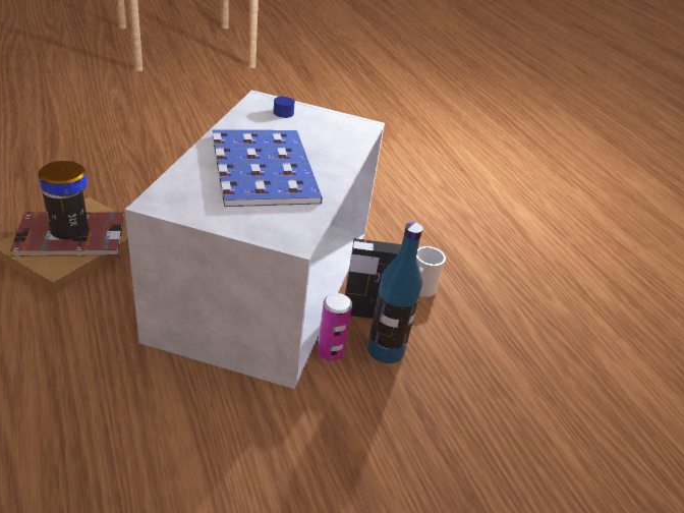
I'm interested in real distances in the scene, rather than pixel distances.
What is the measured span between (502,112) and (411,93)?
0.33 metres

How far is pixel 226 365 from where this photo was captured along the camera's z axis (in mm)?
1182

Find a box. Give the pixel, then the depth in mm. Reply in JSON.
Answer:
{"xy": [367, 274], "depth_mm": 1262}

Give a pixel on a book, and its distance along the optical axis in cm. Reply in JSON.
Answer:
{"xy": [264, 168], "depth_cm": 114.8}

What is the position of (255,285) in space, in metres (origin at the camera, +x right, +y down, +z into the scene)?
(-0.139, 0.047, 1.043)

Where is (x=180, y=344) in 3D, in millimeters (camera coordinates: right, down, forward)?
(-293, 160, 1182)

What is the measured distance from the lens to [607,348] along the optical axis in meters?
1.35

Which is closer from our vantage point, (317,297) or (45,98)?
(317,297)

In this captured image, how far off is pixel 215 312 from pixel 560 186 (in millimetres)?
1200

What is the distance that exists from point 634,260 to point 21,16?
2.23m

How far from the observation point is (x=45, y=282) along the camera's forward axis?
4.220 feet

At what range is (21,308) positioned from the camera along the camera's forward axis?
1247 millimetres

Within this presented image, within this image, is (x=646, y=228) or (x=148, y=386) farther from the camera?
(x=646, y=228)

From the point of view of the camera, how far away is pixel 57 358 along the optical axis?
116.3 centimetres

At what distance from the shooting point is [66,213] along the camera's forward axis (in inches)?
51.50

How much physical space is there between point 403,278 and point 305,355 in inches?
9.96

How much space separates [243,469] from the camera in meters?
1.03

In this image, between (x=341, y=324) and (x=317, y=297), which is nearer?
(x=341, y=324)

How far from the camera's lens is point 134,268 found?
1.10m

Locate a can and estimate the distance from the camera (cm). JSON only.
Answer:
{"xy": [62, 178], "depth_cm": 126.9}
